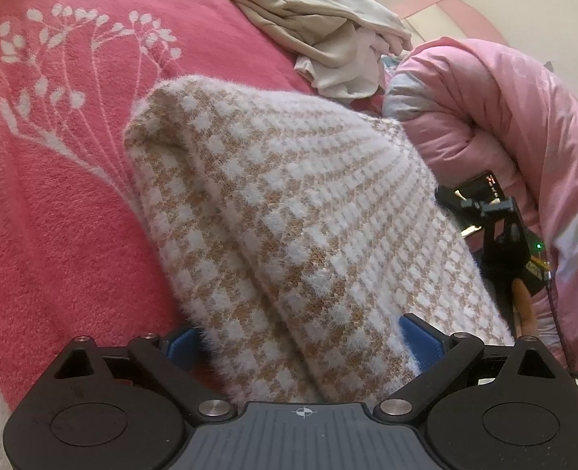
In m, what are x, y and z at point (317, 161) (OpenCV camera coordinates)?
(0.013, -0.036, 0.145)

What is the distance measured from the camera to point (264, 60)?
1.039 ft

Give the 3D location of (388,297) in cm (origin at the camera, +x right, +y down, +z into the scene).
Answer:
(4.4, 2.8, 12.9)

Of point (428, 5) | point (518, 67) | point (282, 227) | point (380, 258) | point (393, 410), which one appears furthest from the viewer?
point (428, 5)

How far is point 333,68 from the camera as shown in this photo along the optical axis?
0.400m

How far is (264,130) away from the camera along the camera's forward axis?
13.0cm

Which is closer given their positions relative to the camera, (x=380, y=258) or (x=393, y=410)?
(x=393, y=410)

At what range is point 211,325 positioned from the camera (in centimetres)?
12.0

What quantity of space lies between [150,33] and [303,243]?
0.225 m

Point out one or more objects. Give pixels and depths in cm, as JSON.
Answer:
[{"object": "crumpled beige garment", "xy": [325, 30], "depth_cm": 40.0}, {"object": "fuzzy tan-and-white checked knit sweater", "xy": [287, 231], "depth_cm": 11.5}, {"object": "pink floral blanket", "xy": [50, 231], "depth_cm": 10.1}]

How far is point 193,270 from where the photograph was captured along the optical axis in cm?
12.4

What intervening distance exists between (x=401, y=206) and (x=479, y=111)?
1.087ft

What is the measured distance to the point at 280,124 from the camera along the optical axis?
0.463 ft

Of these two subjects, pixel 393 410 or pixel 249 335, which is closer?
pixel 393 410

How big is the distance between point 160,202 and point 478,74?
44.8 centimetres

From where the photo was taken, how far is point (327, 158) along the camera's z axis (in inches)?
6.04

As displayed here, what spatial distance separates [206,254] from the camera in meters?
0.124

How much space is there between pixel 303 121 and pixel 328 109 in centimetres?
4.4
